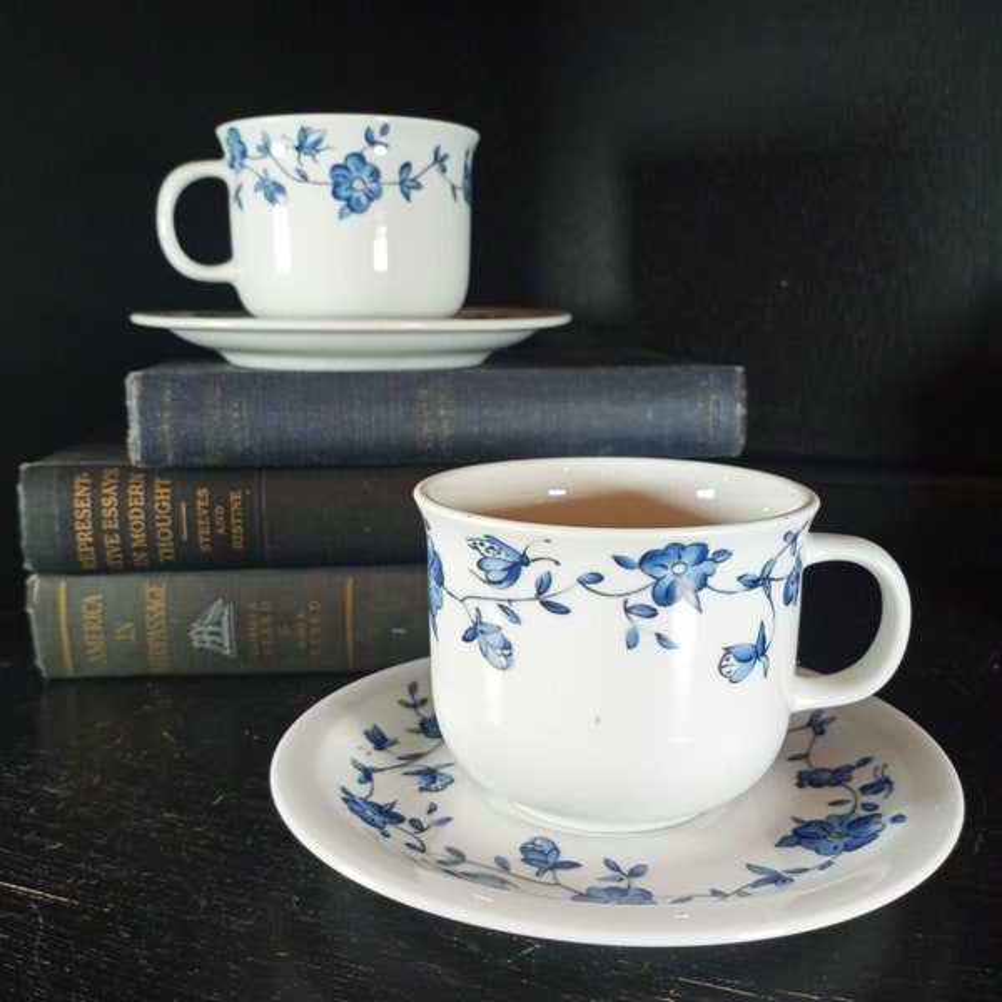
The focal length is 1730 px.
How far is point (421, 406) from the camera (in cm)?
52.5
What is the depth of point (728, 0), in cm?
65.0
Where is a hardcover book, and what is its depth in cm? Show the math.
Pixel: (436, 409)
Opposite edges: (131, 420), (742, 404)
Span in pixels = sqrt((742 - 131)^2 + (420 - 404)^2) = 611 px
Physical span: about 18.7 cm
Distance = focal length * physical span / span in pixels = 1730 * 18.7 / 611 = 52.9 cm
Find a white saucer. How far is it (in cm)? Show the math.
Pixel: (657, 880)
Opposite edges: (281, 810), (952, 845)
Span in pixels = sqrt((952 - 281)^2 + (845 - 810)^2) = 672 px
Physical span: about 15.4 cm
Distance = focal length * physical span / span in pixels = 1730 * 15.4 / 672 = 39.6 cm
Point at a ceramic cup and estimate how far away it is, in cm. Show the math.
Pixel: (628, 632)
Opposite edges: (431, 632), (909, 625)
Span in pixels = sqrt((909 - 431)^2 + (632 - 625)^2) = 478 px
Physical span: about 11.0 cm
Distance = focal length * physical span / span in pixels = 1730 * 11.0 / 478 = 39.8 cm
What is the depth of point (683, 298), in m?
0.680
